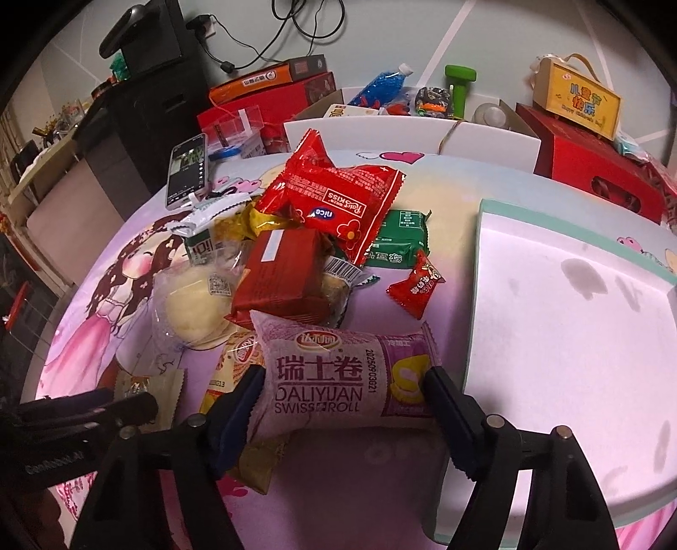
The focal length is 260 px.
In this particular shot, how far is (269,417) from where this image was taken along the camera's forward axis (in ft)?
0.308

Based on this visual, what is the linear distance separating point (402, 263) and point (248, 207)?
0.127 metres

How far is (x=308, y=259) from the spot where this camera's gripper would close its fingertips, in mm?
62

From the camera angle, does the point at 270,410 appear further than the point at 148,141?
No

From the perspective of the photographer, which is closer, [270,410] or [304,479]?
[270,410]

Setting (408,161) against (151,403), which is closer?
(151,403)

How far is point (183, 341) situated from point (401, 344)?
0.497ft

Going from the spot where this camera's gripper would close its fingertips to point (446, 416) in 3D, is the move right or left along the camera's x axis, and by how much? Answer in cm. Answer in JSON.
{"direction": "right", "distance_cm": 3.5}

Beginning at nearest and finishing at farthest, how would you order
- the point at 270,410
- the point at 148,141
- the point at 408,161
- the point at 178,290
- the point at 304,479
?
the point at 270,410 < the point at 304,479 < the point at 178,290 < the point at 408,161 < the point at 148,141

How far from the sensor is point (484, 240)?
189mm

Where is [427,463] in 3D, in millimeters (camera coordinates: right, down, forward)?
(45, 86, 112)

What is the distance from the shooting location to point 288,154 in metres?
0.347

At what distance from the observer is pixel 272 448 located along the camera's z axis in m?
0.109

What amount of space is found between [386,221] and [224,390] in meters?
0.158

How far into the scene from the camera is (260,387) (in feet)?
0.312

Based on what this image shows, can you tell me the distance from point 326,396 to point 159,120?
69.6cm

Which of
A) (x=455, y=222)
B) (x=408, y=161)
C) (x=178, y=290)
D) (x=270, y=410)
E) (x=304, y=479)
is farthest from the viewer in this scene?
(x=408, y=161)

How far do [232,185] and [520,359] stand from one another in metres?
0.380

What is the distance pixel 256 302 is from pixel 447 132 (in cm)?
34.8

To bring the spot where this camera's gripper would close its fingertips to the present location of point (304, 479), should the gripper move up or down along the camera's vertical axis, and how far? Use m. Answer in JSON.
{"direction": "down", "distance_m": 0.062}

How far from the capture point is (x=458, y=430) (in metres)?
0.070

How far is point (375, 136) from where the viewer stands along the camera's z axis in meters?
0.333

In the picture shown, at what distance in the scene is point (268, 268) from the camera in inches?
5.35

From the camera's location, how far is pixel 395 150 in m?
0.340

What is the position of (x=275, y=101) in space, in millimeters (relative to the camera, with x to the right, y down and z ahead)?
(-142, -413, 416)

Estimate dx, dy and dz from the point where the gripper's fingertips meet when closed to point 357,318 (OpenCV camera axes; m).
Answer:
(0.008, -0.024, 0.041)

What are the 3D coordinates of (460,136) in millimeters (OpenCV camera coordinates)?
(166, -230, 288)
